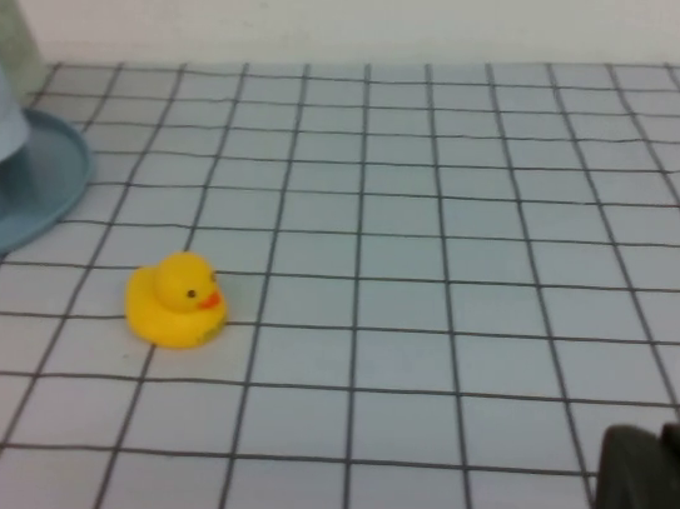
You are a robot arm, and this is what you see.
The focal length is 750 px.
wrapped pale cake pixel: Wrapped pale cake not visible
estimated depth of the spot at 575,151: 0.473m
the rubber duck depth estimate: 0.325m
